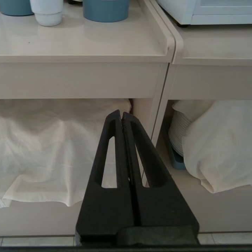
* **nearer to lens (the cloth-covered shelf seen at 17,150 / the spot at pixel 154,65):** spot at pixel 154,65
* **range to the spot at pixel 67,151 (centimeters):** 70.2
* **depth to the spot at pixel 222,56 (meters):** 0.460
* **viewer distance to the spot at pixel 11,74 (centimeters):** 42.5
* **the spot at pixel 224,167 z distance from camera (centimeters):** 81.3
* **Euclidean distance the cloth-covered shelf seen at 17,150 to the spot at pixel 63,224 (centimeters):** 40.0
